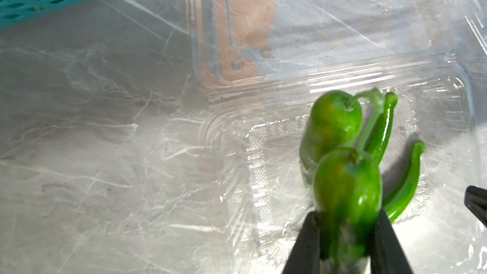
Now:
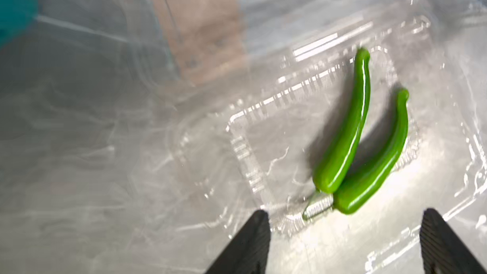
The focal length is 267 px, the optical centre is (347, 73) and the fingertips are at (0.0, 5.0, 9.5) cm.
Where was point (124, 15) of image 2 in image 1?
[184, 7]
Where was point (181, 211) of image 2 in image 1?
[180, 207]
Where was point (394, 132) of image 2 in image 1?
[404, 183]
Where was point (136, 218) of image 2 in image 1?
[135, 202]
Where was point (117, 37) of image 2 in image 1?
[172, 25]
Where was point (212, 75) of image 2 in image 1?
[248, 81]
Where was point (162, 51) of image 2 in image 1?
[210, 47]
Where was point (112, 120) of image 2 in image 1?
[144, 99]
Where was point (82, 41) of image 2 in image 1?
[141, 20]
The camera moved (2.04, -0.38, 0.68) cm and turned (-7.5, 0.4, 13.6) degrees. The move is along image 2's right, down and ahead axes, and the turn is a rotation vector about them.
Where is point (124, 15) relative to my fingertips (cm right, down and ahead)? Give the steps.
Match in image 1: (184, 7)
Lens distortion: small
Corrected for the turn = (184, 7) rotated by (7.5, -0.4, -13.6) degrees = (161, 11)
Shift in x = 161 - 124 = 37 px
Pixels from centre = 161 - 347 = -186 px
Depth = (focal length × move right - pixels from centre × move ahead) / shift = (267 × 2.04 - (-186) × 0.68) / 37 = (544.68 - (-126.48)) / 37 = 671.16 / 37 = 18.1 cm
Right of the camera ≈ -15.2 cm
Down from the camera ≈ -3.7 cm
Offset = (right, down, depth) - fingertips = (-15.2, -3.7, 18.1) - (0.0, 5.0, 9.5) = (-15.2, -8.7, 8.6) cm
Would the fingertips close on that exact spot? no
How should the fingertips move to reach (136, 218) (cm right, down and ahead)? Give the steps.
Match in image 1: (135, 202)
Lens distortion: small
Corrected for the turn = (135, 202) rotated by (7.5, -0.4, -13.6) degrees = (176, 205)
Shift in x = 176 - 136 = 40 px
Pixels from centre = 176 - 347 = -171 px
Depth = (focal length × move right - pixels from centre × move ahead) / shift = (267 × 2.04 - (-171) × 0.68) / 40 = (544.68 - (-116.28)) / 40 = 660.96 / 40 = 16.5 cm
Right of the camera ≈ -13.1 cm
Down from the camera ≈ 8.4 cm
Offset = (right, down, depth) - fingertips = (-13.1, 8.4, 16.5) - (0.0, 5.0, 9.5) = (-13.1, 3.4, 7.0) cm
Would the fingertips close on that exact spot? no
